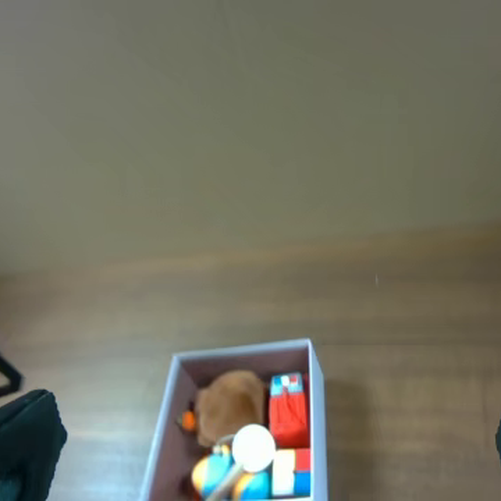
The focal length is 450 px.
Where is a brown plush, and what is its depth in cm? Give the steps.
Pixel: (231, 402)
Edge pixels: (196, 419), (265, 388)
Size in pixels = √((265 - 196)² + (419 - 388)²) = 76 px
Physical size ≈ 9.4 cm
Distance = focal length · physical size / size in pixels = 450 · 9.4 / 76 = 55.7 cm
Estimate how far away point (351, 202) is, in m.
0.769
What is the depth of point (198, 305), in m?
0.796
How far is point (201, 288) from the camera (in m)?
0.827
